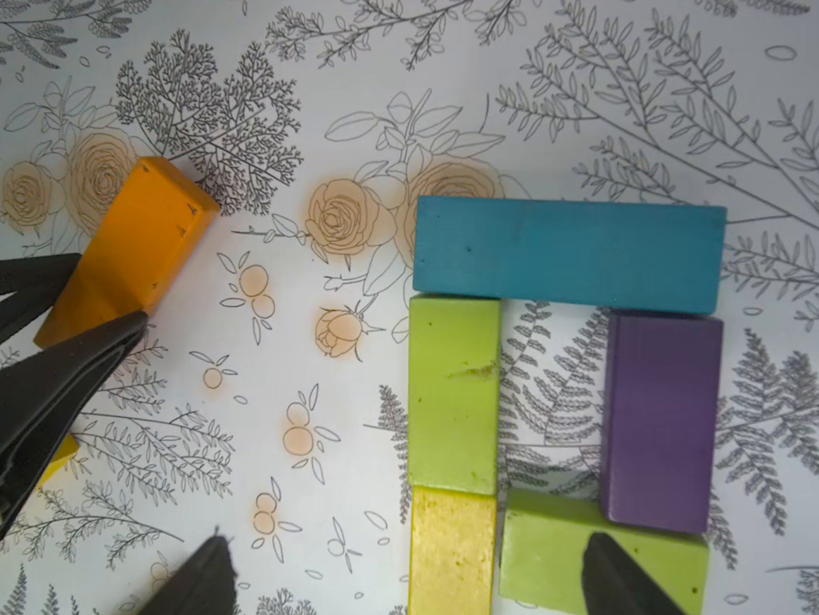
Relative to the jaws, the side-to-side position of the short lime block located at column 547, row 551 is 5 centimetres to the right.
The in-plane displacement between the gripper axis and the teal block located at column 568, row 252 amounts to 5 centimetres to the right and 3 centimetres up.
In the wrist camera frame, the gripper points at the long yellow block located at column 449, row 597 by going down.
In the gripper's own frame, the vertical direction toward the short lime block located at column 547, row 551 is down.
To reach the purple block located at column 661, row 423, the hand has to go right.
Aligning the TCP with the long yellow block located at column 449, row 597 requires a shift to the right.
